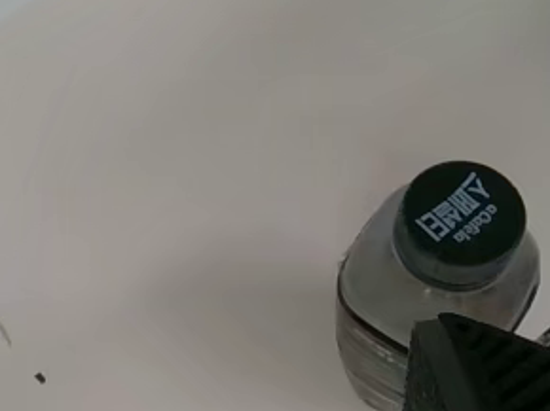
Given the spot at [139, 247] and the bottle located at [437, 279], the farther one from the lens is the spot at [139, 247].
